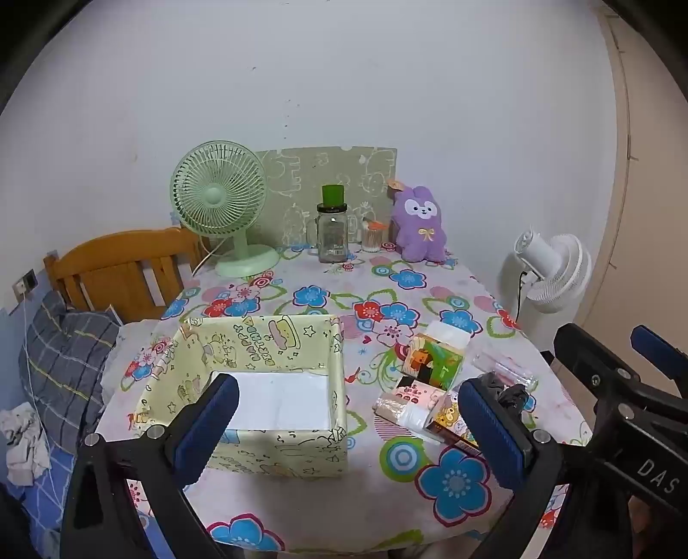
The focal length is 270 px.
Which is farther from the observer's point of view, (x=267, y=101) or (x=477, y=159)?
(x=477, y=159)

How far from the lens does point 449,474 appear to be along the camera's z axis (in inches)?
8.79

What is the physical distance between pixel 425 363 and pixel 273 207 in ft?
1.963

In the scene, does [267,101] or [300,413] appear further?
[267,101]

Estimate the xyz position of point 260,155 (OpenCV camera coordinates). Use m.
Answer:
(-0.235, -0.398, 0.617)

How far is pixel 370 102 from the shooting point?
0.562 meters

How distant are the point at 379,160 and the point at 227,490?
0.773 metres

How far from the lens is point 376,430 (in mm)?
280

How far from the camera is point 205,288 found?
560 millimetres

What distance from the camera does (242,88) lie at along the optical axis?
0.499 m

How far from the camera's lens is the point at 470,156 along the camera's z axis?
0.654 metres

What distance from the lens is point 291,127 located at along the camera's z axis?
0.586m

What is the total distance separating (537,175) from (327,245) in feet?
2.587

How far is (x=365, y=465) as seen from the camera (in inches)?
9.49

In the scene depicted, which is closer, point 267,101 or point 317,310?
point 317,310

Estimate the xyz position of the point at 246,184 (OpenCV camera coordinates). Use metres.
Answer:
(-0.199, -0.230, 0.461)

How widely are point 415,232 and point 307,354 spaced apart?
455mm
